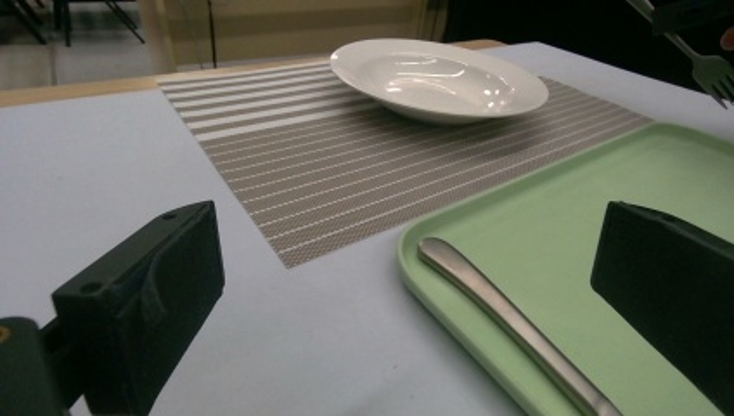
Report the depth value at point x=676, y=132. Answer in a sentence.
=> The estimated depth of point x=676, y=132 from the camera is 37.5cm.
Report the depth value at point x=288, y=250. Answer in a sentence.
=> The estimated depth of point x=288, y=250 from the camera is 20.8cm.
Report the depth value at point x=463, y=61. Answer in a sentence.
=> The estimated depth of point x=463, y=61 from the camera is 43.5cm.
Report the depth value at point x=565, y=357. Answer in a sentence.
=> The estimated depth of point x=565, y=357 from the camera is 15.9cm.
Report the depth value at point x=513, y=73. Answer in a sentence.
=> The estimated depth of point x=513, y=73 from the camera is 40.2cm.
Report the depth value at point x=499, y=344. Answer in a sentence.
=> The estimated depth of point x=499, y=344 from the camera is 16.8cm.
